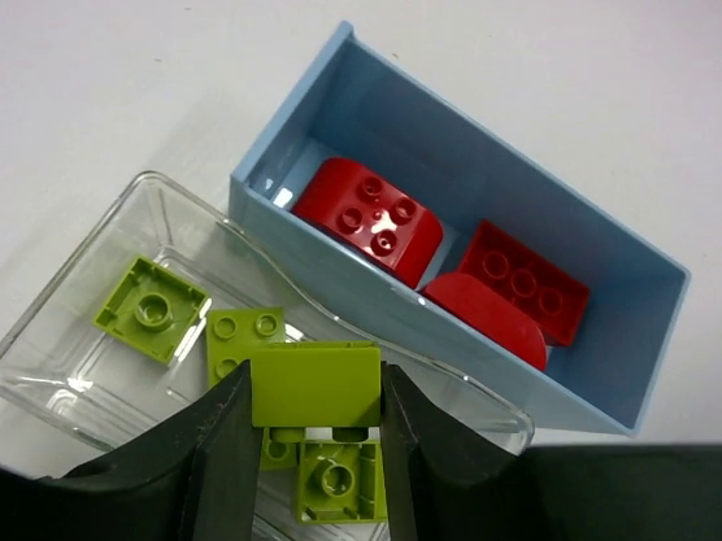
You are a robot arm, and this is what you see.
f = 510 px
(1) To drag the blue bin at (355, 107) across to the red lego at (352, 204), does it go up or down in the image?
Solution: down
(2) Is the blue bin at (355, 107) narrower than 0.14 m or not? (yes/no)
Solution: yes
